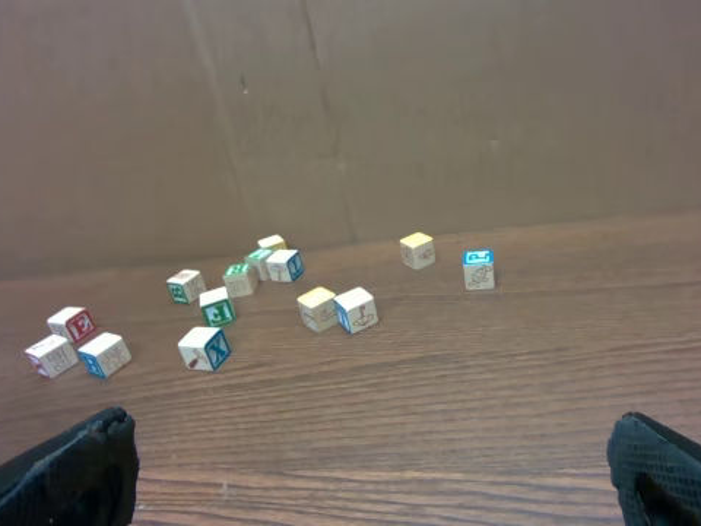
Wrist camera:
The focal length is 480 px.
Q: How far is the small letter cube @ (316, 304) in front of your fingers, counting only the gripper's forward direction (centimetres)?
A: roughly 33.2 centimetres
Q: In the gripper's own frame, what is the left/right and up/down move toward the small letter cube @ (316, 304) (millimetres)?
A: left by 69 millimetres and down by 160 millimetres
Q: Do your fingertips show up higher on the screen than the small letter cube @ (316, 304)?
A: no
